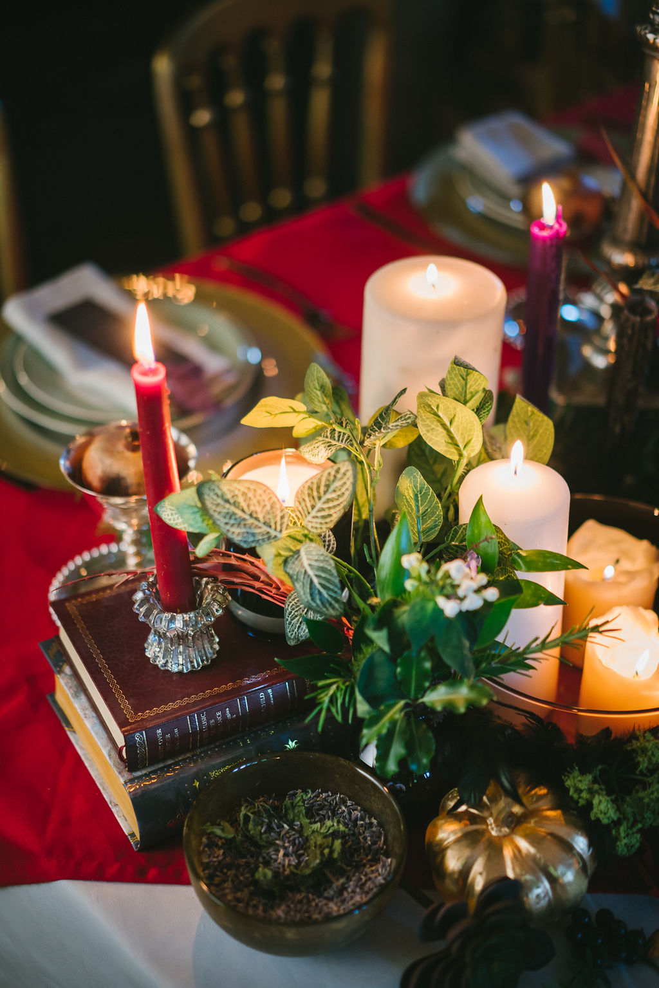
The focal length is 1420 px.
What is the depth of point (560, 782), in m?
0.869
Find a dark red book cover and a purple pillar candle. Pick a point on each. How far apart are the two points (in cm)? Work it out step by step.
Dark red book cover: pixel (164, 694), depth ≈ 89.7 cm
Purple pillar candle: pixel (544, 300), depth ≈ 102.1 cm
Difference across the image ≈ 37.1 cm
Depth difference = 102.1 - 89.7 = 12.4 cm
Straight-line distance = √(difference across the image² + depth difference²) = √(37.1² + 12.4²) = 39.1 cm
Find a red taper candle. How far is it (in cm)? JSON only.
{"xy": [160, 468], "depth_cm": 85.1}
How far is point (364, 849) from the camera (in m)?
0.843
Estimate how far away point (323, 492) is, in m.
0.820
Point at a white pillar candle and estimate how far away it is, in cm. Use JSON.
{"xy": [531, 528], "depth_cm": 85.8}
